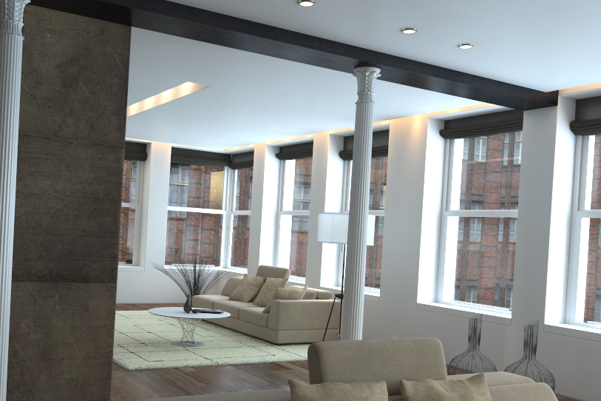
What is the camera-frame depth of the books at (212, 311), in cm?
822.3
